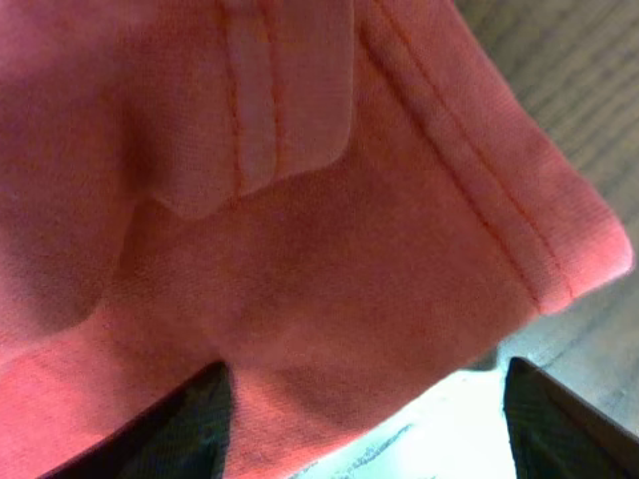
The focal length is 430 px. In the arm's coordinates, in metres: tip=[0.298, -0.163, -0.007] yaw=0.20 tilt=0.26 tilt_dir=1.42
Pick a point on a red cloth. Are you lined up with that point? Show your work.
Red cloth: at (139, 111)
Going straight down, the gripper lands at: (362, 385)
Error right in the picture ≈ -0.042 m
Error up in the picture ≈ 0.060 m
Picture right, in the arm's axes = (cos(yaw), sin(yaw)) = (cos(0.20), sin(0.20)) = (0.980, 0.199)
Picture up, in the arm's axes = (-sin(yaw), cos(yaw)) = (-0.199, 0.980)
Move = error right * picture right + error up * picture up = -0.042 * (0.980, 0.199) + 0.060 * (-0.199, 0.980) = (-0.053, 0.050) m
Goal = tip + move = (0.298, -0.163) + (-0.053, 0.050) = (0.245, -0.113) m
Distance to move = sqrt((-0.053)^2 + 0.050^2) = 0.073 m
Lined up (within 0.02 m)? 0.073 >= 0.02, so no
